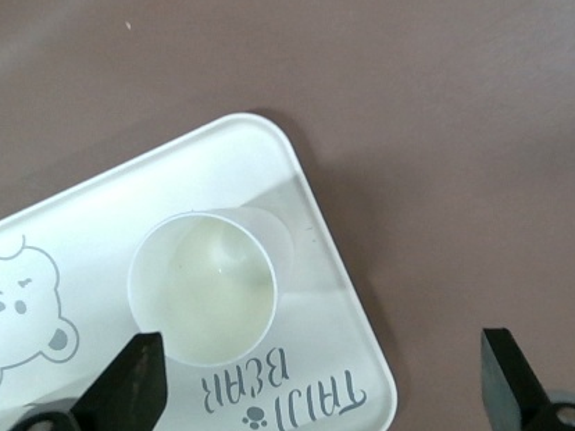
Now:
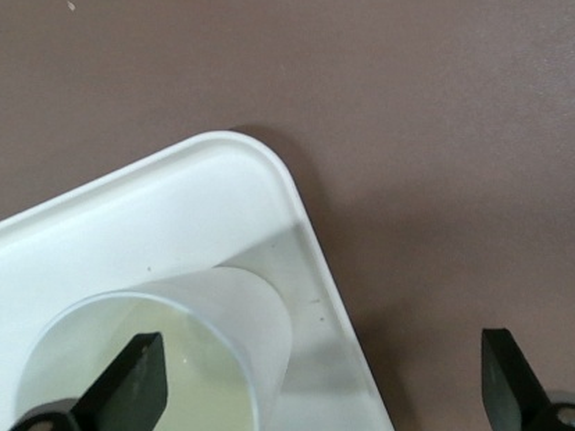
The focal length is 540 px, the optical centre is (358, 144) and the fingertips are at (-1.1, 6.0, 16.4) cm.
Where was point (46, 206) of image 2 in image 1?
[117, 169]
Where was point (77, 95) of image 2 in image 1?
[135, 89]
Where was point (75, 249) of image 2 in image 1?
[140, 199]
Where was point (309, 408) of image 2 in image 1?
[306, 301]
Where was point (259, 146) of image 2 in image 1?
[267, 123]
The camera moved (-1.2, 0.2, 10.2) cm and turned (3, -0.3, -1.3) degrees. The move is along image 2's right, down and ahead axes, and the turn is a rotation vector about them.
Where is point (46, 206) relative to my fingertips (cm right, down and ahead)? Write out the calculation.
Same point in image 1: (117, 169)
Lens distortion: small
Corrected for the turn = (117, 169) rotated by (-3, 0.3, 1.3) degrees = (119, 192)
Parallax in x = 119 - 46 = 73 px
Pixels from centre = 119 - 358 = -239 px
Depth = (focal length * move right - pixels from centre * move ahead) / parallax = (540 * (-1.2) - (-239) * 10.2) / 73 = (-648 - (-2437.8)) / 73 = 1789.8 / 73 = 24.5 cm
Right of the camera ~ -14.3 cm
Down from the camera ~ 2.9 cm
Offset = (right, down, depth) - fingertips = (-14.3, 2.9, 24.5) - (-1.1, 6.0, 16.4) = (-13.2, -3.1, 8.1) cm
Would the fingertips close on that exact spot? no
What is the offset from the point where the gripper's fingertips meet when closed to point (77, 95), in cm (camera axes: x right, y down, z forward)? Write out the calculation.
Same point in image 1: (135, 89)
Lens distortion: small
Corrected for the turn = (135, 89) rotated by (-3, 0.3, 1.3) degrees = (140, 113)
Parallax in x = 140 - 77 = 63 px
Pixels from centre = 140 - 358 = -218 px
Depth = (focal length * move right - pixels from centre * move ahead) / parallax = (540 * (-1.2) - (-218) * 10.2) / 63 = (-648 - (-2223.6)) / 63 = 1575.6 / 63 = 25.0 cm
Right of the camera = (x - centre x) * depth / focal length = (77 - 358) * 25.0 / 540 = -13.0 cm
Down from the camera = (y - centre y) * depth / focal length = (95 - 144) * 25.0 / 540 = -2.3 cm
Offset = (right, down, depth) - fingertips = (-13.0, -2.3, 25.0) - (-1.1, 6.0, 16.4) = (-11.9, -8.3, 8.6) cm
Would the fingertips close on that exact spot? no
